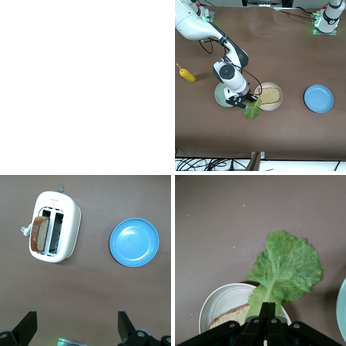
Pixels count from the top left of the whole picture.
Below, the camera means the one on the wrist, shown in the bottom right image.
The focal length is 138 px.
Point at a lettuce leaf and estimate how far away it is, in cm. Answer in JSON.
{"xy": [284, 268], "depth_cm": 22.6}
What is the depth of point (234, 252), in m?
0.280
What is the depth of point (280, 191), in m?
0.246
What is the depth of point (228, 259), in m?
0.284
